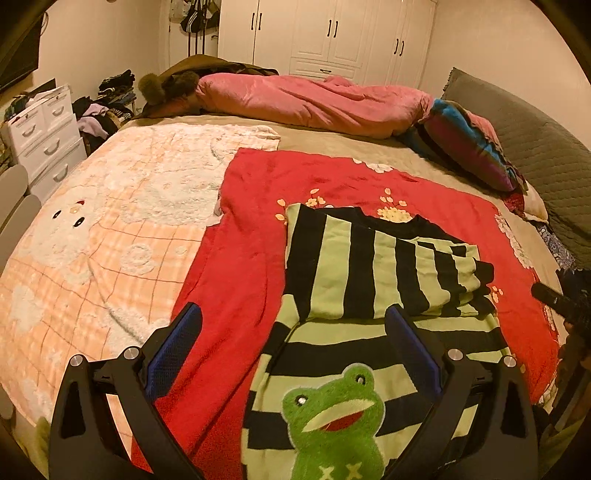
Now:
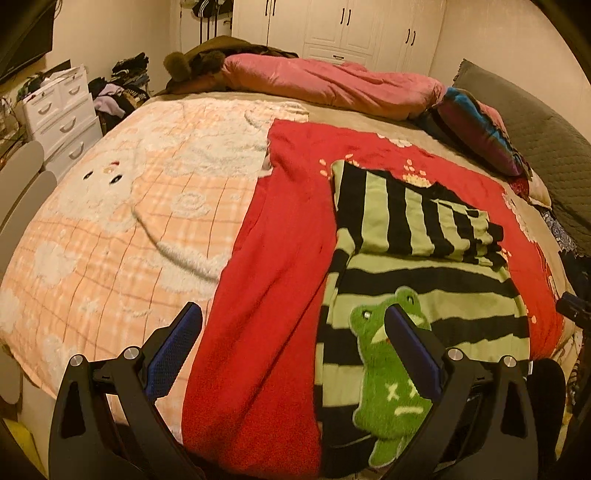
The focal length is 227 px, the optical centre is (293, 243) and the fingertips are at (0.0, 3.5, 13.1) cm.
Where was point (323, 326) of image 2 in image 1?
[249, 412]
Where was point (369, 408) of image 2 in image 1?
out of view
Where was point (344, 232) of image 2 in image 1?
[288, 299]
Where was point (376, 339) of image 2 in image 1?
[309, 427]
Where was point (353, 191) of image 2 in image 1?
[306, 244]
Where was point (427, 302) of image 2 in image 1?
[383, 379]
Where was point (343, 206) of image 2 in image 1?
[293, 264]
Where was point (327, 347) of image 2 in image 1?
[253, 433]
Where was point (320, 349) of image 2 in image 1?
[245, 434]
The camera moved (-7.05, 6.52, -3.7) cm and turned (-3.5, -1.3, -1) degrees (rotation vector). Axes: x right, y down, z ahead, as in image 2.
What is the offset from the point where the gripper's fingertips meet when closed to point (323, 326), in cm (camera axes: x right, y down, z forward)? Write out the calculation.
Same point in image 1: (249, 412)
Lens distortion: too large to triangulate
Depth by eye ≈ 21.6 cm
Right of the camera ≈ 3.1 cm
Down from the camera ≈ 8.3 cm
Offset = (right, down, depth) − fingertips = (3.1, 8.3, 21.6) − (0.0, 3.5, 13.1) = (3.1, 4.8, 8.5) cm
If I closed now, would that point be between the fingertips? no
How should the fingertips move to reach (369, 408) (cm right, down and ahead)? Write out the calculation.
Same point in image 1: out of view, so can't triangulate
Depth by eye ≈ 16.5 cm
Right of the camera ≈ 7.3 cm
Down from the camera ≈ 15.8 cm
Offset = (right, down, depth) − fingertips = (7.3, 15.8, 16.5) − (0.0, 3.5, 13.1) = (7.3, 12.3, 3.4) cm
If I closed now, would that point be between the fingertips? no
